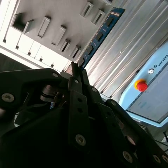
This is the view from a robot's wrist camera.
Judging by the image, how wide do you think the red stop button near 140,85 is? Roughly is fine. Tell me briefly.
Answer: That'd be about 4 cm.
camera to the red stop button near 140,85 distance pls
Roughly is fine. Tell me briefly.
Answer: Its depth is about 41 cm.
